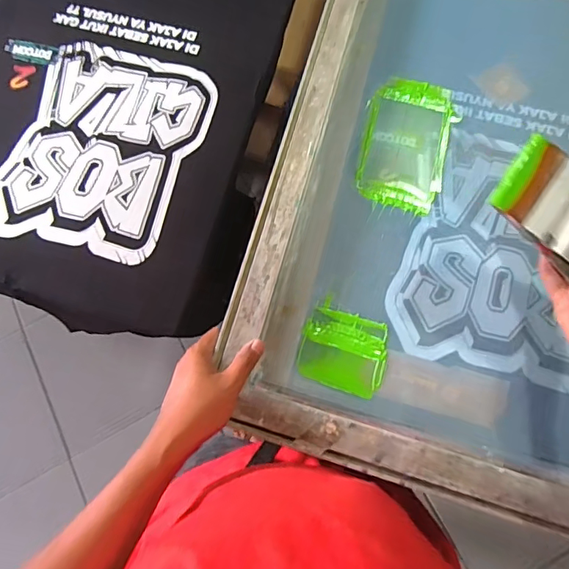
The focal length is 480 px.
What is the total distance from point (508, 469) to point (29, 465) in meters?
1.683

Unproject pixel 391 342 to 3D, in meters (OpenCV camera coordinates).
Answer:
(0.112, 0.056, 0.521)

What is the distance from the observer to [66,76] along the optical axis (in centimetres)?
58.0

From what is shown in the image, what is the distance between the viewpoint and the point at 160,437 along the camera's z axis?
44.0 centimetres

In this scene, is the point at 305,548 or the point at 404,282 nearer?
the point at 305,548

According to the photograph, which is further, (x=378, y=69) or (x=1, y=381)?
(x=1, y=381)

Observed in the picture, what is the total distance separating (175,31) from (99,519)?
55.3cm

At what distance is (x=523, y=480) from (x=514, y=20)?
21.59 inches

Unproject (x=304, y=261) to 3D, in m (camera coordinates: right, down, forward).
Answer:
(0.021, -0.030, 0.541)

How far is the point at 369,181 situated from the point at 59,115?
0.395m

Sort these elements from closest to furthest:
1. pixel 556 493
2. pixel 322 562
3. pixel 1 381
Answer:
pixel 322 562 → pixel 556 493 → pixel 1 381

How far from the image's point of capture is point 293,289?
0.536 meters

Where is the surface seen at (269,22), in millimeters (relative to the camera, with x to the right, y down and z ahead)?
(-20, -338, 568)

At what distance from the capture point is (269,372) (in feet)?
1.713

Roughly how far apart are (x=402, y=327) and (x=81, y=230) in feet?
1.241

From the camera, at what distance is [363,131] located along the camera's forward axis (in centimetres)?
56.4

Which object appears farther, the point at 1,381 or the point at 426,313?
the point at 1,381

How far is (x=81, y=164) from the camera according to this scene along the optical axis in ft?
1.844

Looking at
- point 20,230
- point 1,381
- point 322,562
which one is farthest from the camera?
point 1,381

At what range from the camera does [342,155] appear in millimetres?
558

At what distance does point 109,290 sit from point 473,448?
412mm

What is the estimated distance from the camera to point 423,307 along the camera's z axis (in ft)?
1.731

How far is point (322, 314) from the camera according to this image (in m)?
0.529
